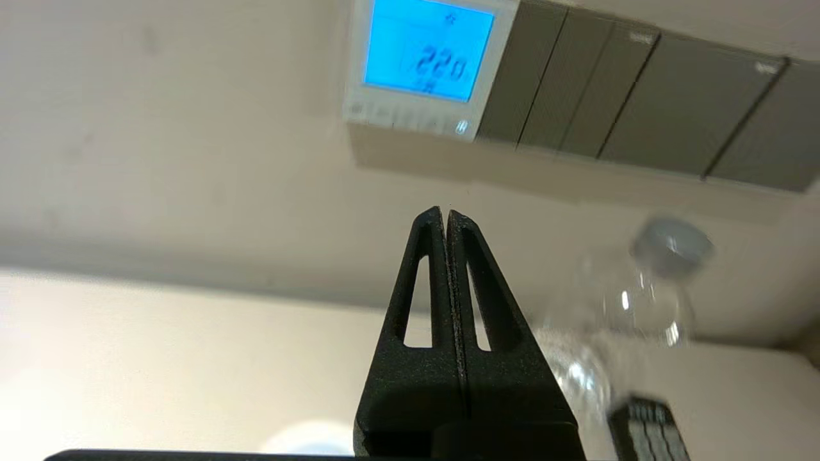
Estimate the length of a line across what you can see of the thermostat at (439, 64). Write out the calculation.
Real size ≈ 8.4 cm
Edge pixels: (350, 54), (496, 71)
Apparent size = √((496 − 350)² + (71 − 54)²) = 147 px
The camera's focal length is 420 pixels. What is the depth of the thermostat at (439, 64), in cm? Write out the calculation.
Depth = focal length × real size / apparent size = 420 × 8.4 / 147 = 24.0 cm
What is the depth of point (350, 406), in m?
0.305
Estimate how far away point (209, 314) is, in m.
0.338
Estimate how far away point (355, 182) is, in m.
0.310
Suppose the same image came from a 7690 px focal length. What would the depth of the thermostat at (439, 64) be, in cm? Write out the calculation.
Depth = focal length × real size / apparent size = 7690 × 8.4 / 147 = 439.4 cm
